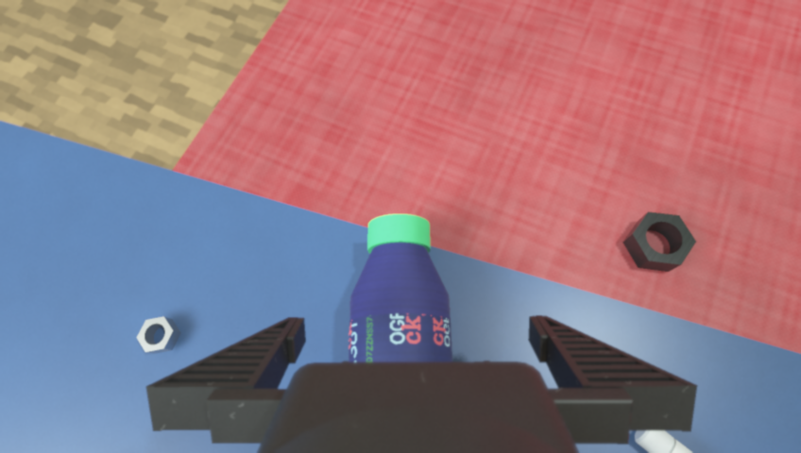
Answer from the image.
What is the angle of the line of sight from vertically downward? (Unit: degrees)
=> 21
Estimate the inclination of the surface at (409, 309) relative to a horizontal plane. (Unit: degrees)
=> 14
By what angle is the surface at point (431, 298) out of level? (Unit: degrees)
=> 40
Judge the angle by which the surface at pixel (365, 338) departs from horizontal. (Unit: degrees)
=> 36
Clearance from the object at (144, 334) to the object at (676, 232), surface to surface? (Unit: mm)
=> 233
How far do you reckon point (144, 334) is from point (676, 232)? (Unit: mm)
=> 270
